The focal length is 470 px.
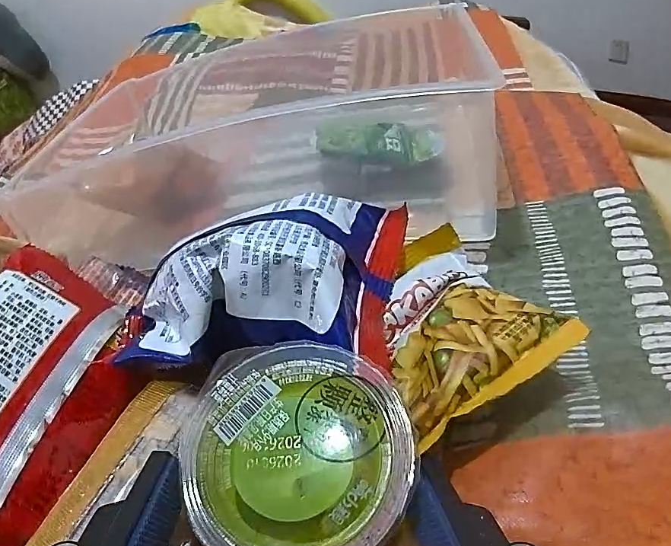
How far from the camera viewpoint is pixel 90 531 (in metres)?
0.071

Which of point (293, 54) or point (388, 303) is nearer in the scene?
point (388, 303)

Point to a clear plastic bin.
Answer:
[456, 74]

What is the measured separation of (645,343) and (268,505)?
13.1 cm

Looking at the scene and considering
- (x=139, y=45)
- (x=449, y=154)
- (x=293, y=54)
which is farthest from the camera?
(x=139, y=45)

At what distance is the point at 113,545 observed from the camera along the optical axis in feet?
0.220

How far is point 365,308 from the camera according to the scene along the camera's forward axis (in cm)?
13.1

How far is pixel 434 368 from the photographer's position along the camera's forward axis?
0.123 m

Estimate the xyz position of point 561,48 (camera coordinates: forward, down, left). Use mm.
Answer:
(1417, -833, -813)

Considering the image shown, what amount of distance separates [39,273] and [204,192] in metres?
0.076

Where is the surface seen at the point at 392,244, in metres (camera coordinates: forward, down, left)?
(0.153, -0.010, -0.018)

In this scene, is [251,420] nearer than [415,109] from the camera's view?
Yes

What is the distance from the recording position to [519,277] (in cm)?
17.2

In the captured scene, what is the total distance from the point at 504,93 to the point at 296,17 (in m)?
1.369

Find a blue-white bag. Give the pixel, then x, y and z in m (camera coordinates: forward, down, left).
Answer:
(274,279), at (0.124, 0.002, 0.016)

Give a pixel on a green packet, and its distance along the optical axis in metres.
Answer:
(376, 140), 0.166 metres

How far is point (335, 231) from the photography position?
0.136 metres

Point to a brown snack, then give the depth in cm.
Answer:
(175, 188), 19.3 cm

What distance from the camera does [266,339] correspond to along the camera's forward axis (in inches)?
4.97

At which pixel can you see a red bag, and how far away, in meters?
[0,371], 0.122 meters

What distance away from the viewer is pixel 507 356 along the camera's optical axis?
120 mm

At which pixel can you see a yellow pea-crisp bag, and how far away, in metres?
(479, 348), 0.123 metres

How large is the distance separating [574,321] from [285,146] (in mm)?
117
